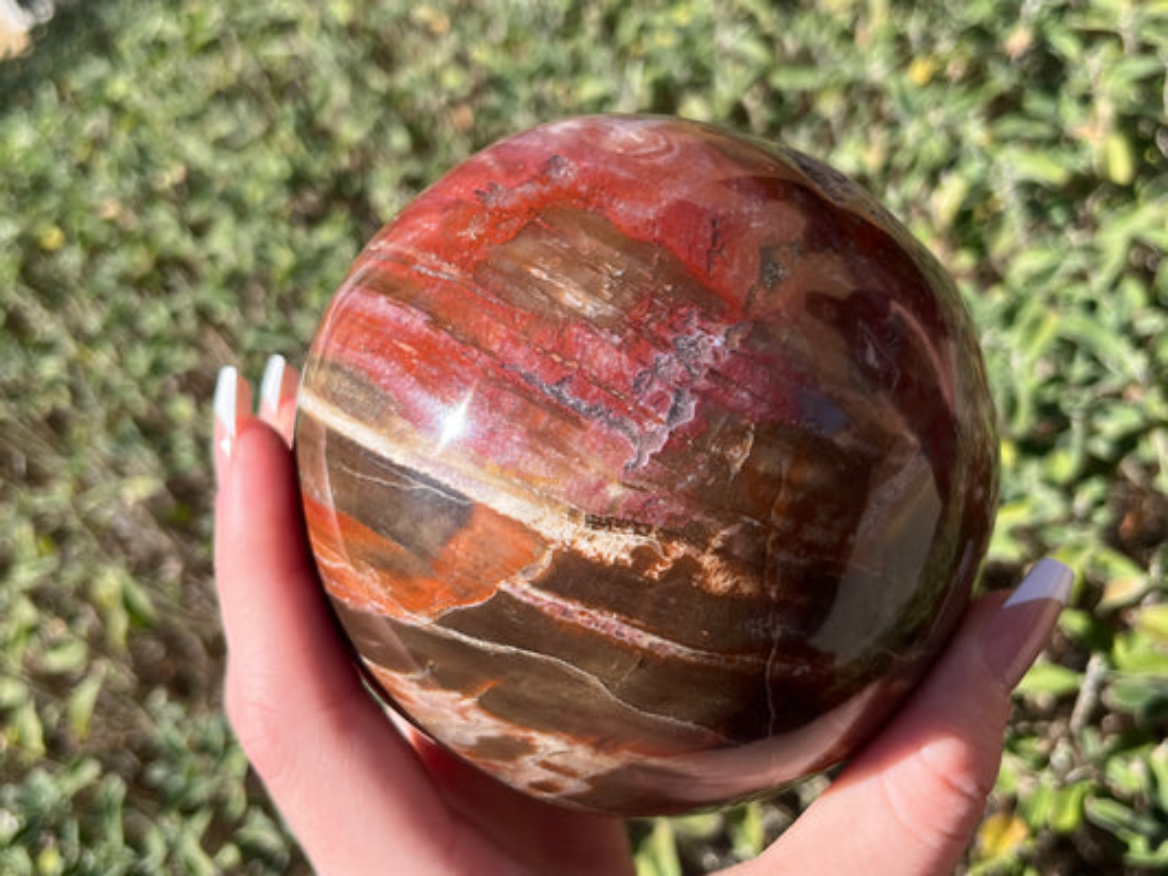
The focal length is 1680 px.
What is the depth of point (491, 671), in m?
0.264
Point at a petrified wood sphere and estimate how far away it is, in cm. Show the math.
Position in the image: (645, 465)
Edge pixels: (356, 268), (928, 655)
Span in the image = √((928 − 356)² + (655 − 268)²) = 691 px
Physical span ≈ 10.8 cm
Distance from the camera = focal length × physical span ÷ span in the image = 1680 × 10.8 ÷ 691 = 26.3 cm
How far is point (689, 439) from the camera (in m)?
0.255
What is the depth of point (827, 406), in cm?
25.8
